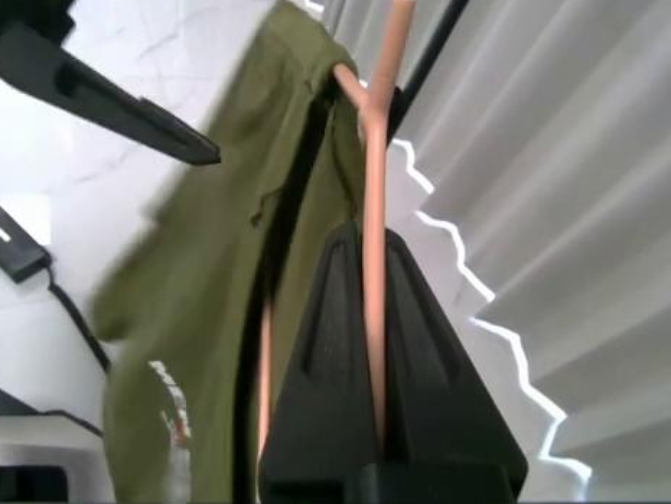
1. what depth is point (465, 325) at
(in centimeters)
142.9
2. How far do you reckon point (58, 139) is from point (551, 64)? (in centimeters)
137.9
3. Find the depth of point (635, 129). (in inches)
40.1
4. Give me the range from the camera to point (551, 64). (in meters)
1.161
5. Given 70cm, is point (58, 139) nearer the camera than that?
No
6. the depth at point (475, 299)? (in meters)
1.487
